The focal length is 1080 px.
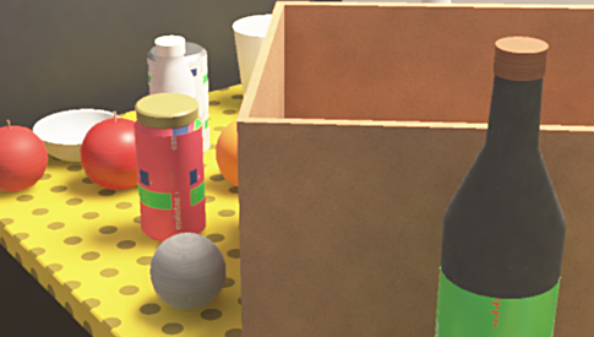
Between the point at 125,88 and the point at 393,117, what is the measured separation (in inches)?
19.05

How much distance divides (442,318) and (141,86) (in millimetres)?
807

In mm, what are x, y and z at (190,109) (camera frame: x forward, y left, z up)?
(1003, 99, 55)

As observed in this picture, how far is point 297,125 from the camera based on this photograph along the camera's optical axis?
2.459 ft

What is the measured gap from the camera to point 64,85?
1.358 metres

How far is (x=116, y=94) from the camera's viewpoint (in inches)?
55.49

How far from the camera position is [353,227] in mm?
779

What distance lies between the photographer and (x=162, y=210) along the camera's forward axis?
1.028 metres

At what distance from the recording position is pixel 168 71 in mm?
1131

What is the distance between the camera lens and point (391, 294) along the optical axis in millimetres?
800

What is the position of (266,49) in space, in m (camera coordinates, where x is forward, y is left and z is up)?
(0.894, 0.025, 0.098)

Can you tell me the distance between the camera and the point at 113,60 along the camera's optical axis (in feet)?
4.557

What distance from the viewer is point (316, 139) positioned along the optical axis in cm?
75.3

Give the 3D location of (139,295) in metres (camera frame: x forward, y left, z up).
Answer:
(0.959, 0.142, -0.114)
